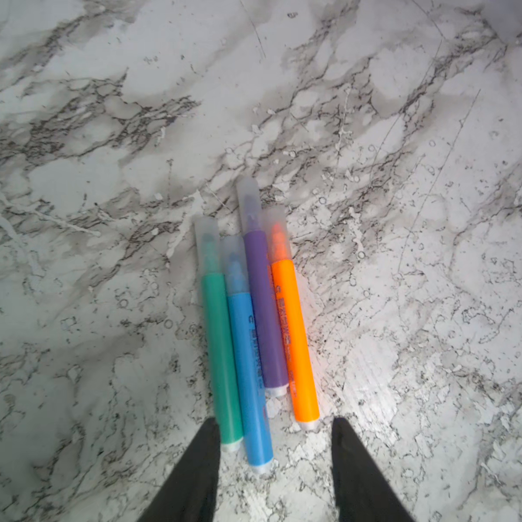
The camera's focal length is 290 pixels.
Prompt: How much farther forward along the gripper's axis is the green pen at pixel (x=215, y=298) than the fingertips? (Unit: centimeters) Format: JSON
Response: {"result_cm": 9.2}

Prompt: So if I just push forward from here, do I pass within 2.6 cm of the orange pen at pixel (x=302, y=381)? Format: JSON
Response: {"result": false}

Prompt: Checking alignment with the green pen at pixel (x=215, y=298): does the arm go left or right? Format: JSON
Response: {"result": "left"}

Prompt: The distance from the gripper fingertips to the purple felt-tip pen at pixel (x=276, y=374) is what? (Unit: centimeters) Format: JSON
Response: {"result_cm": 8.2}

Prompt: What is the forward (approach-axis) distance from the jaw tips to the orange pen at pixel (x=302, y=381)? (Unit: centimeters) Format: JSON
Response: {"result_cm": 6.7}

